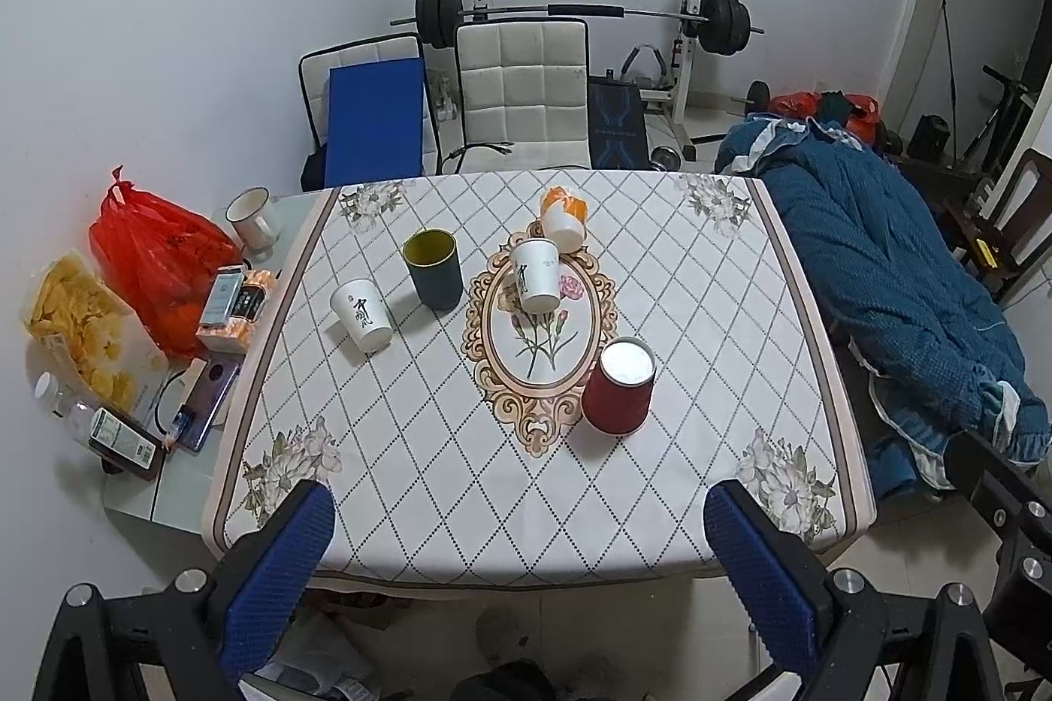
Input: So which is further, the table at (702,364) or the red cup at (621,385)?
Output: The table
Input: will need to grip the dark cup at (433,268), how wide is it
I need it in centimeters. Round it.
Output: 7 cm
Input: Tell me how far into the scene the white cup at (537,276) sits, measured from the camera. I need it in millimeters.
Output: 596 mm
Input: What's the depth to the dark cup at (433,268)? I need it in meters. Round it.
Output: 0.56 m
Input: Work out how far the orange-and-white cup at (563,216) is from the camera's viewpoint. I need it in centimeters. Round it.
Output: 64 cm
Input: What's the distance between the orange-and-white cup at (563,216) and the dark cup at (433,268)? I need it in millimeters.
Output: 212 mm
